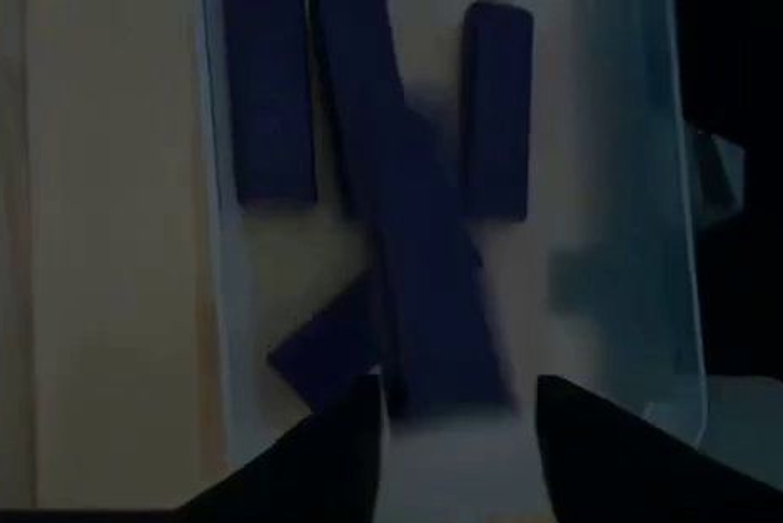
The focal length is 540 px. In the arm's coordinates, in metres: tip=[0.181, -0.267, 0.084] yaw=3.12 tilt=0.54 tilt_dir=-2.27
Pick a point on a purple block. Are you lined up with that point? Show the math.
Purple block: pixel (498, 25)
Spot straight below the gripper: (351, 374)
Error right in the image ≈ 0.048 m
Error up in the image ≈ 0.126 m
Image right, in the arm's axes = (cos(yaw), sin(yaw)) = (cos(3.12), sin(3.12)) = (-1.000, 0.022)
Image up, in the arm's axes = (-sin(yaw), cos(yaw)) = (-0.022, -1.000)
Move = error right × image right + error up × image up = 0.048 × (-1.000, 0.022) + 0.126 × (-0.022, -1.000) = (-0.051, -0.125) m
Goal = tip + move = (0.181, -0.267) + (-0.051, -0.125) = (0.130, -0.392) m
Distance to move = √((-0.051)² + (-0.125)²) = 0.135 m
Lined up (within 0.02 m)? 0.135 ≥ 0.02, so no
